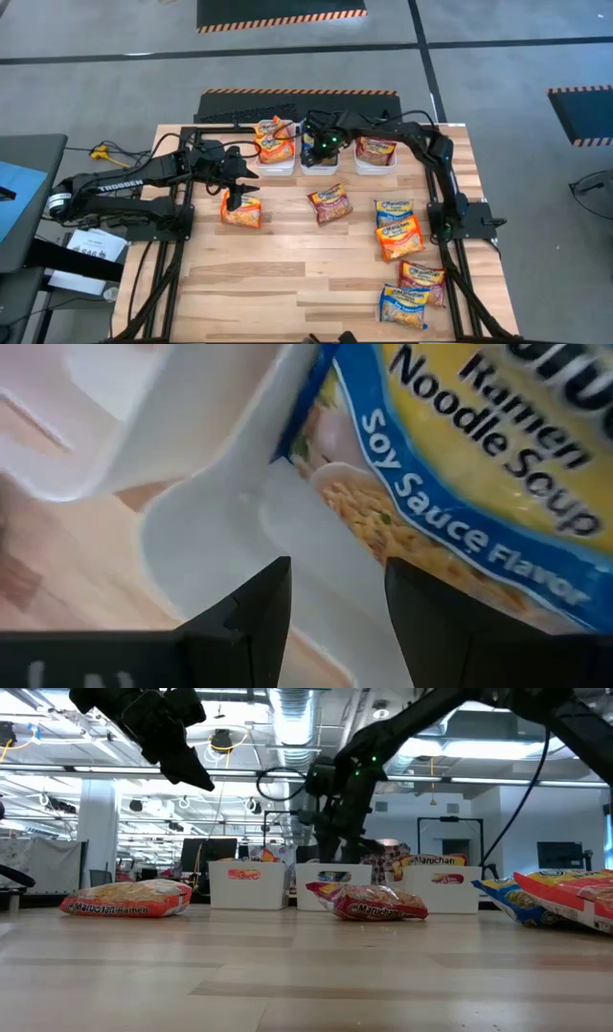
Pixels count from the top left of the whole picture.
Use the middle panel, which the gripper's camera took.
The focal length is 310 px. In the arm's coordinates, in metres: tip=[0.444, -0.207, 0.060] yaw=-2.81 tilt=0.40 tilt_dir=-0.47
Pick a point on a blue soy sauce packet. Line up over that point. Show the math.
Blue soy sauce packet: pixel (460, 468)
Where the gripper would land: (361, 544)
Offset right in the image: about 0.036 m
Offset up in the image: about 0.034 m
Image right, in the arm's axes = (cos(yaw), sin(yaw)) = (cos(-2.81), sin(-2.81)) = (-0.946, -0.326)
Image up, in the arm's axes = (-sin(yaw), cos(yaw)) = (0.326, -0.946)
Move = offset right * image right + offset up * image up = 0.036 * (-0.946, -0.326) + 0.034 * (0.326, -0.946) = (-0.023, -0.044) m
Goal = tip + move = (0.444, -0.207) + (-0.023, -0.044) = (0.421, -0.251) m
Length of the move = sqrt((-0.023)^2 + (-0.044)^2) = 0.050 m
Lined up before the move (within 0.02 m)? 0.050 >= 0.02, so no
